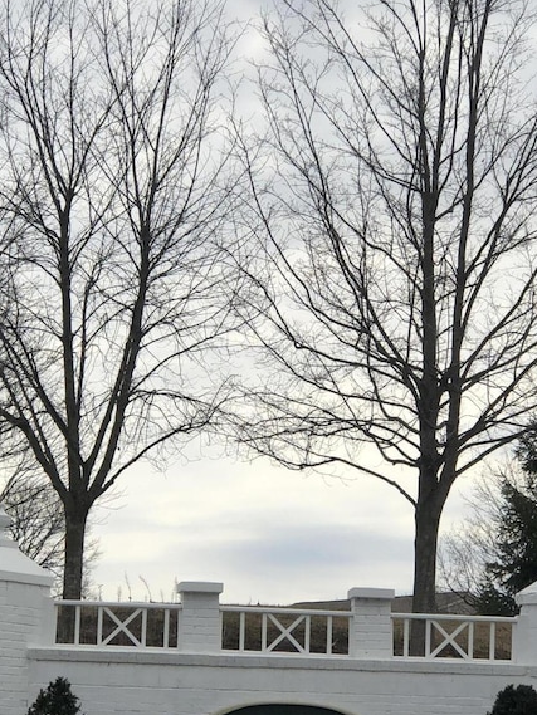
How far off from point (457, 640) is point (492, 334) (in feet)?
25.7

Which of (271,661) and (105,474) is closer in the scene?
(271,661)

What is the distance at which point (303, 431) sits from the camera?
753 inches

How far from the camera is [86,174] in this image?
1995 centimetres

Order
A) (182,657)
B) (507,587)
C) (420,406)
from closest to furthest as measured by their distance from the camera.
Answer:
1. (182,657)
2. (420,406)
3. (507,587)

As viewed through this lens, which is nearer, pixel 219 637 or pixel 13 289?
pixel 219 637

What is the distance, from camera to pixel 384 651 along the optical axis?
1525 cm

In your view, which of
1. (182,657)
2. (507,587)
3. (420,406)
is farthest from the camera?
(507,587)

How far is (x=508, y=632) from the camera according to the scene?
25.4 meters

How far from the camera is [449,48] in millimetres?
19423

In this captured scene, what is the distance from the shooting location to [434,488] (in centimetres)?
1861

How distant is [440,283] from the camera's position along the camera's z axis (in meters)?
19.0

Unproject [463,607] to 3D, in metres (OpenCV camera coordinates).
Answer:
(6.41, 8.23, 46.30)

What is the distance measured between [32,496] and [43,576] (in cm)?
1232

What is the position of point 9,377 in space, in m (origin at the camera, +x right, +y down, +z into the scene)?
(-3.68, 0.29, 20.13)

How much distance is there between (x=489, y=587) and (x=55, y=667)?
23739 millimetres

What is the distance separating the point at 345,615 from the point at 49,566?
1850cm

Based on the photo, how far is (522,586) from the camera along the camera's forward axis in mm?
34563

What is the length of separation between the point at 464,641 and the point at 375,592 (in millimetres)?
10651

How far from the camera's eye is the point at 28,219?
62.9 ft

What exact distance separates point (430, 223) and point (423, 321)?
1.32 meters

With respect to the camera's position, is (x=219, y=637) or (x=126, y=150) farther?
(x=126, y=150)

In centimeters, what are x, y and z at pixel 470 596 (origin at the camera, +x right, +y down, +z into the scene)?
(563, 664, 3915)
